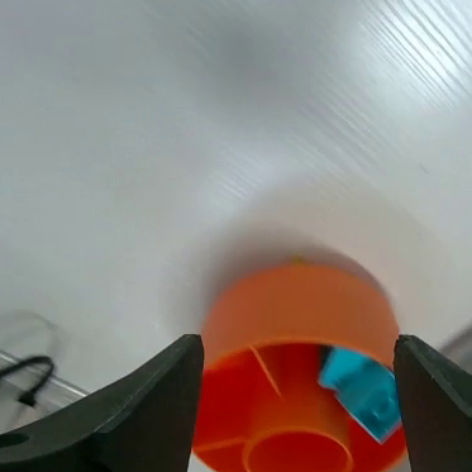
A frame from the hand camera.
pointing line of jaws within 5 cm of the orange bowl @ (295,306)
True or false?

false

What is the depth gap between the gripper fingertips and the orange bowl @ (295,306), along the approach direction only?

9 cm

